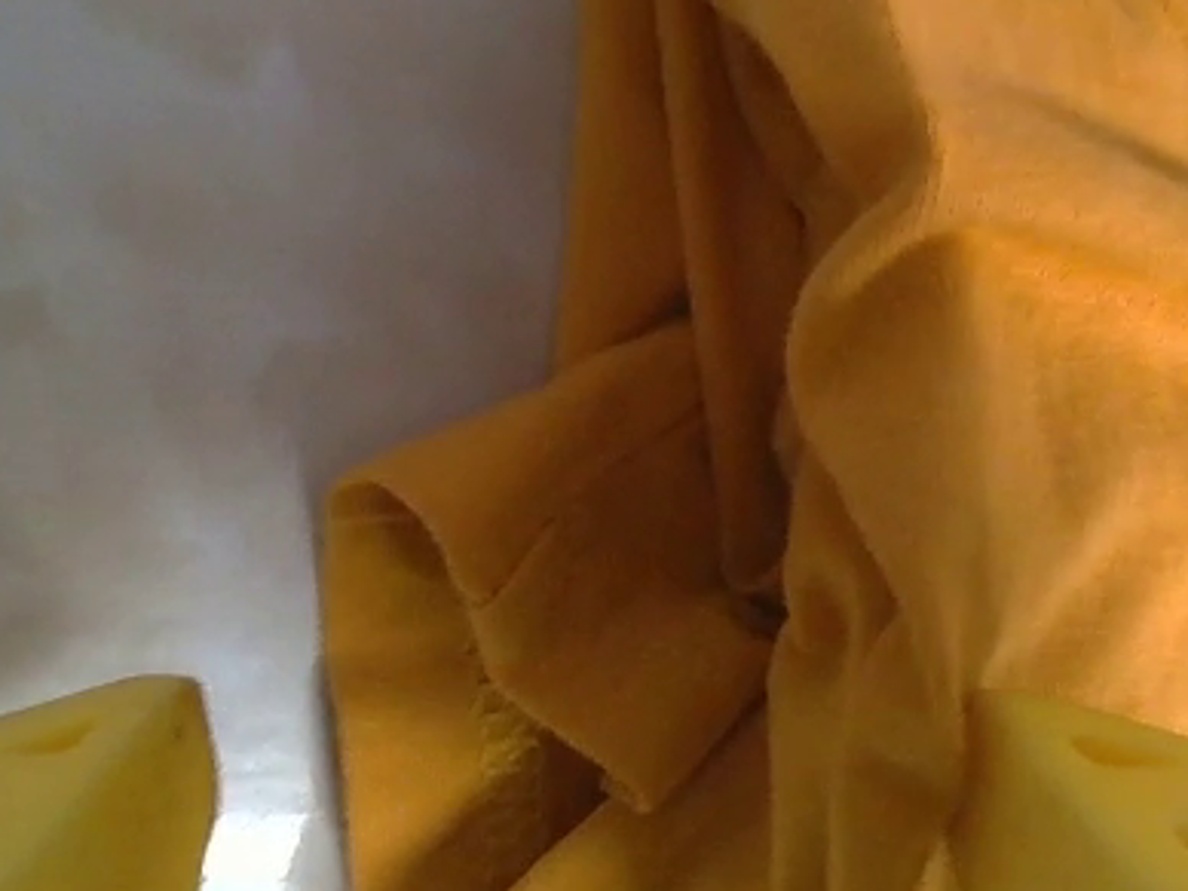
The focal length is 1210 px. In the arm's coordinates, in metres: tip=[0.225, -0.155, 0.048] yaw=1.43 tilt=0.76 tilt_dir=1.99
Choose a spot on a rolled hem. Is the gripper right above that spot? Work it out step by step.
Rolled hem: pixel (503, 632)
Spot straight below the gripper: (410, 648)
Offset right in the picture ~ 0.005 m
Offset up in the picture ~ 0.004 m
Picture right, in the arm's axes = (cos(yaw), sin(yaw)) = (cos(1.43), sin(1.43)) = (0.140, 0.990)
Picture up, in the arm's axes = (-sin(yaw), cos(yaw)) = (-0.990, 0.140)
Move = offset right * picture right + offset up * picture up = 0.005 * (0.140, 0.990) + 0.004 * (-0.990, 0.140) = (-0.003, 0.006) m
New position = tip + move = (0.225, -0.155) + (-0.003, 0.006) = (0.222, -0.149) m
Length of the move = sqrt((-0.003)**2 + 0.006**2) = 0.007 m
Lined up (within 0.02 m)? 0.007 < 0.02, so yes
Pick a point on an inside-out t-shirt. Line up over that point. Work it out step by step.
Inside-out t-shirt: pixel (1085, 264)
Spot straight below the gripper: (410, 648)
Offset right in the picture ~ 0.036 m
Offset up in the picture ~ 0.037 m
Picture right, in the arm's axes = (cos(yaw), sin(yaw)) = (cos(1.43), sin(1.43)) = (0.140, 0.990)
Picture up, in the arm's axes = (-sin(yaw), cos(yaw)) = (-0.990, 0.140)
Move = offset right * picture right + offset up * picture up = 0.036 * (0.140, 0.990) + 0.037 * (-0.990, 0.140) = (-0.032, 0.041) m
New position = tip + move = (0.225, -0.155) + (-0.032, 0.041) = (0.193, -0.114) m
Length of the move = sqrt((-0.032)**2 + 0.041**2) = 0.052 m
Lined up already (within 0.02 m)? 0.052 >= 0.02, so no
